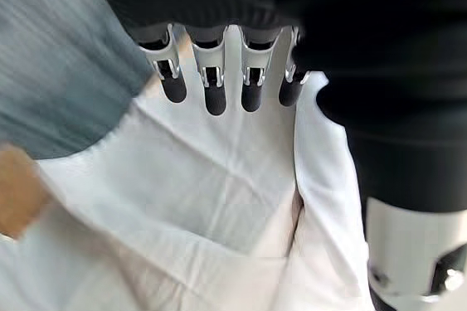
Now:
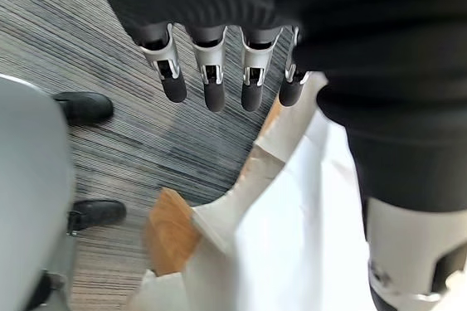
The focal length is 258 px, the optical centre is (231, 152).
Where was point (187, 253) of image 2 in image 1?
[27, 217]
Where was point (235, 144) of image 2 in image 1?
[113, 106]
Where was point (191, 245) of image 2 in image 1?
[34, 208]
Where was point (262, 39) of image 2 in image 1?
on the gripper
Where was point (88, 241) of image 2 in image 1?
out of view
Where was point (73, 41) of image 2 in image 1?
out of view
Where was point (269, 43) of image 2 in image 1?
on the gripper
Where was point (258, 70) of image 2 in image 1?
on the gripper
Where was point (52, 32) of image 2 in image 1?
out of view
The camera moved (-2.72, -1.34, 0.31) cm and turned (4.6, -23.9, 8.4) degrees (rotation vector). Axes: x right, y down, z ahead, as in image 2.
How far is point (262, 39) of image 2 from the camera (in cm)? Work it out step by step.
Same point in image 1: it moves with the camera, so can't triangulate
Depth by eye ≈ 13.1 cm
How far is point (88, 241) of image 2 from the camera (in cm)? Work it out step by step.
Same point in image 1: out of view, so can't triangulate
Depth by eye ≈ 61.4 cm
